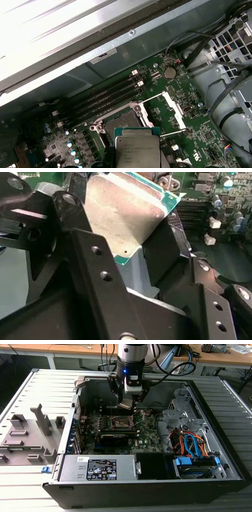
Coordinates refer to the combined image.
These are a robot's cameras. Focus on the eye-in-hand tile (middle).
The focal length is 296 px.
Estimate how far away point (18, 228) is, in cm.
11.1
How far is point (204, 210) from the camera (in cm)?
28.2
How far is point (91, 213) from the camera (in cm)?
14.1
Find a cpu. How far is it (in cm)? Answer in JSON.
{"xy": [128, 207], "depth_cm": 13.8}
